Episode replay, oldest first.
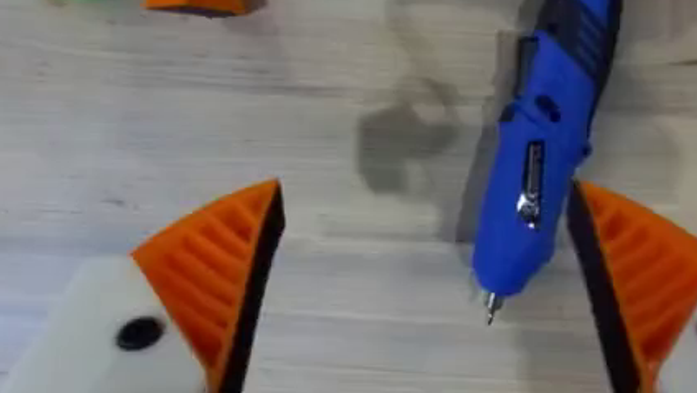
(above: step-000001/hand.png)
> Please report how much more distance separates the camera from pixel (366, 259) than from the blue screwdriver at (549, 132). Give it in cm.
Taking the blue screwdriver at (549, 132) as the reference, pixel (366, 259) is farther away by 8 cm.
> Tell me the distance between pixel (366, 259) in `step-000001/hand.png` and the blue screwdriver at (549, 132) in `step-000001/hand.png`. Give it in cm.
Pixel (366, 259) in `step-000001/hand.png` and the blue screwdriver at (549, 132) in `step-000001/hand.png` sit about 15 cm from each other.
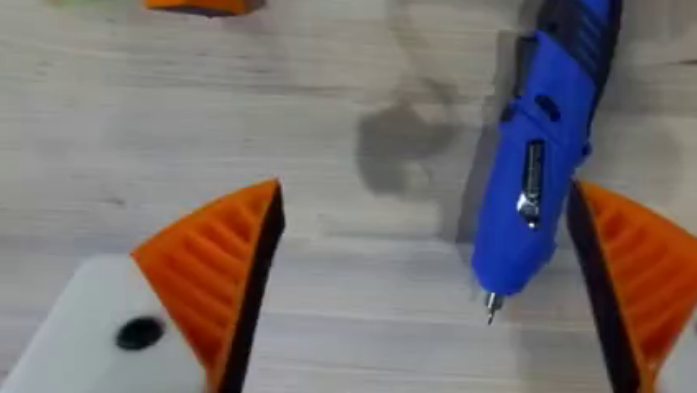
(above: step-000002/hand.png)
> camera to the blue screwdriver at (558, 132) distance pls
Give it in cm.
The blue screwdriver at (558, 132) is at a depth of 32 cm.
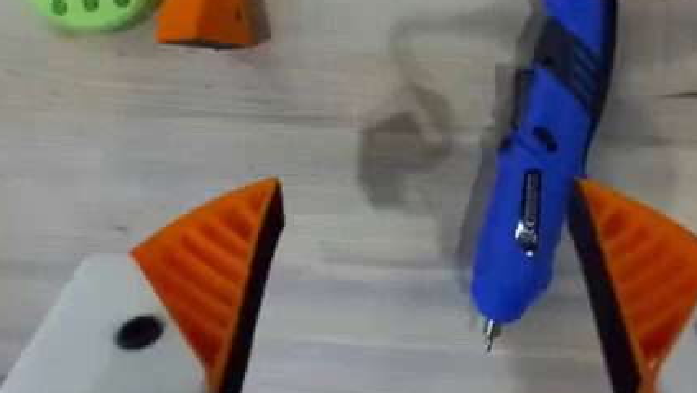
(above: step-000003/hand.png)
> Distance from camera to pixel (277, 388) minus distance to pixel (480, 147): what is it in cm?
Taking pixel (480, 147) as the reference, pixel (277, 388) is farther away by 6 cm.
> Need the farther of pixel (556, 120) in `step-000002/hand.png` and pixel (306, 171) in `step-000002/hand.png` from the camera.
Of pixel (556, 120) in `step-000002/hand.png` and pixel (306, 171) in `step-000002/hand.png`, the more distant from the viewpoint is pixel (306, 171) in `step-000002/hand.png`.
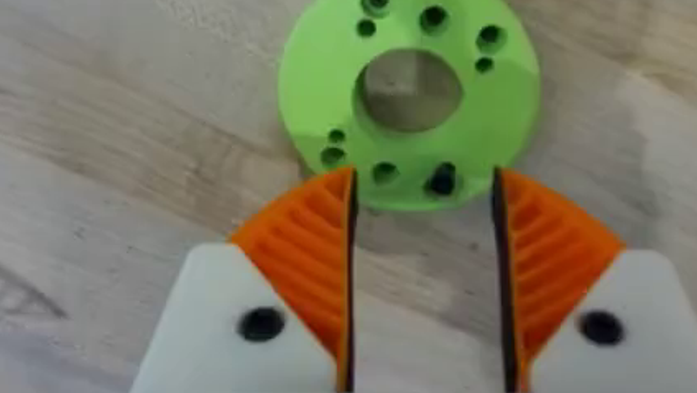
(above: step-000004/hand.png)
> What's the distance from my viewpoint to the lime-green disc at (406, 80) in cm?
The lime-green disc at (406, 80) lies at roughly 22 cm from the camera.
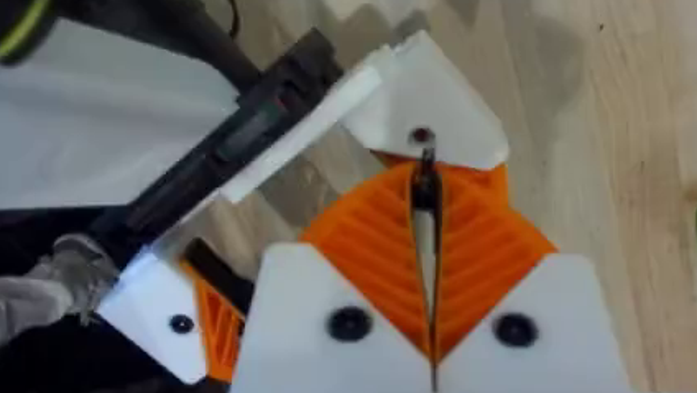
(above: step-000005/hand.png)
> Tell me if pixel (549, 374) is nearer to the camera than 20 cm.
yes
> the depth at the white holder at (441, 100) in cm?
Measured from the camera, the white holder at (441, 100) is 21 cm away.
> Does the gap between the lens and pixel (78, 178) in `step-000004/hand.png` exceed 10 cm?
yes
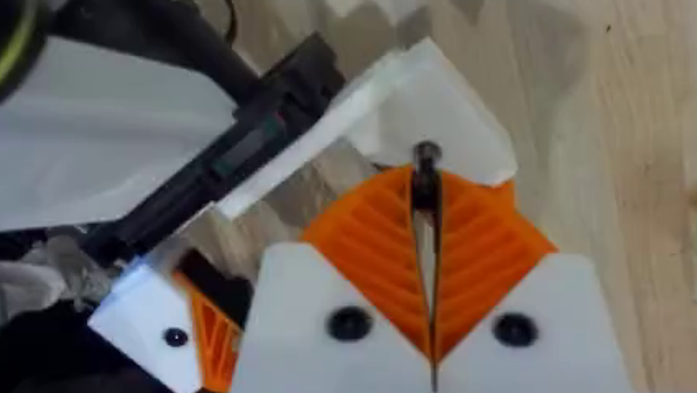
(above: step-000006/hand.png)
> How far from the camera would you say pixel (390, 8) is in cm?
Judging by eye, pixel (390, 8) is 36 cm from the camera.
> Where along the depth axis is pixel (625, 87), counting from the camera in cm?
From the lens, pixel (625, 87) is about 36 cm away.
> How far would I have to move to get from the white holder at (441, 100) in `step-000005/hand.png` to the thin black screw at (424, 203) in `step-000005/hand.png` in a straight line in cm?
The distance of the white holder at (441, 100) in `step-000005/hand.png` from the thin black screw at (424, 203) in `step-000005/hand.png` is about 4 cm.
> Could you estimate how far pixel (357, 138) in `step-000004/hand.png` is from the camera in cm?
The distance from the camera to pixel (357, 138) in `step-000004/hand.png` is 21 cm.
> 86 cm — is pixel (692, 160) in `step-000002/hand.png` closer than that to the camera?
yes
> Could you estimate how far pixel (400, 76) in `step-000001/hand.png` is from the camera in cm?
Measured from the camera, pixel (400, 76) in `step-000001/hand.png` is 36 cm away.
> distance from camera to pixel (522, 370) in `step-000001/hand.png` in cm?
The distance between the lens and pixel (522, 370) in `step-000001/hand.png` is 40 cm.
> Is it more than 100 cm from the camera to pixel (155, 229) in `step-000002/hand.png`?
no
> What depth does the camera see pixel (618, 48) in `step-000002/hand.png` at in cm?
The distance from the camera to pixel (618, 48) in `step-000002/hand.png` is 34 cm.
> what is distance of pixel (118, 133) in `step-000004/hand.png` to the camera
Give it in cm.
Judging by eye, pixel (118, 133) in `step-000004/hand.png` is 24 cm from the camera.
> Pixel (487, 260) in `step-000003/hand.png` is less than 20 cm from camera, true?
no
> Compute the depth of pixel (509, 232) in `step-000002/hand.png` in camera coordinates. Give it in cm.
In camera coordinates, pixel (509, 232) in `step-000002/hand.png` has a depth of 33 cm.
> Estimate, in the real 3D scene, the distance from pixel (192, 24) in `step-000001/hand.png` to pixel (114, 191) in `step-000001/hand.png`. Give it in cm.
In the real scene, pixel (192, 24) in `step-000001/hand.png` and pixel (114, 191) in `step-000001/hand.png` are separated by 12 cm, point to point.
